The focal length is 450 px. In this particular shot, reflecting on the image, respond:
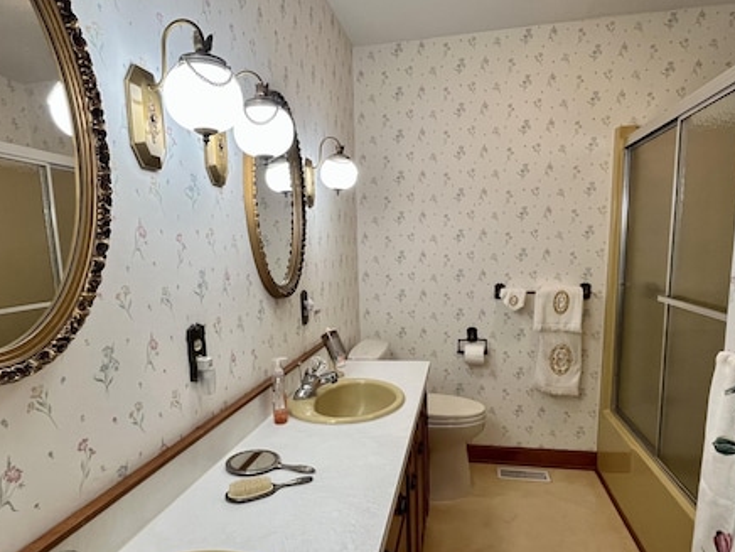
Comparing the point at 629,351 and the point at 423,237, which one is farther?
the point at 423,237

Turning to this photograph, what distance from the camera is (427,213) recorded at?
2755mm

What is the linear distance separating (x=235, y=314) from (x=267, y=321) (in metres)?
0.22

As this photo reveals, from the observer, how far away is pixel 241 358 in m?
1.36

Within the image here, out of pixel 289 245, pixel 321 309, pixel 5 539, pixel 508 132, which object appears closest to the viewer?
pixel 5 539

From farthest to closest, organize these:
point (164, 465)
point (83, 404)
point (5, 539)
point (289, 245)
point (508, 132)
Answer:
point (508, 132)
point (289, 245)
point (164, 465)
point (83, 404)
point (5, 539)

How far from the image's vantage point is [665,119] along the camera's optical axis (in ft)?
6.43

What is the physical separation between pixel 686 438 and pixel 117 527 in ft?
6.38

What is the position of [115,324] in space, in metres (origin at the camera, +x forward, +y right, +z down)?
(0.88, -0.50, 0.10)

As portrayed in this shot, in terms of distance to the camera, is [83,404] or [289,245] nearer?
[83,404]

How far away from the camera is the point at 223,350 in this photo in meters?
1.27

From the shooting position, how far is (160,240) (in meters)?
1.04

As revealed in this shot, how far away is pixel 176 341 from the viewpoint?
107 centimetres

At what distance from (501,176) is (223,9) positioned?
1739mm

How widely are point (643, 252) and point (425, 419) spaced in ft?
4.36

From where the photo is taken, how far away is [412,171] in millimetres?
2764

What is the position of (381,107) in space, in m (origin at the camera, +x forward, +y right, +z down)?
(2.78, 0.08, -0.97)

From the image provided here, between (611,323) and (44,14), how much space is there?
2634 millimetres

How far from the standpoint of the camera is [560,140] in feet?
8.45

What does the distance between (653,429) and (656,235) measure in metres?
0.88

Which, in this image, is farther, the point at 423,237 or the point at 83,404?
the point at 423,237

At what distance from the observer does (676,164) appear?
1898mm

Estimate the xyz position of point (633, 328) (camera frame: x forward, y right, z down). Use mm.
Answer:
(2306, 1359, 281)
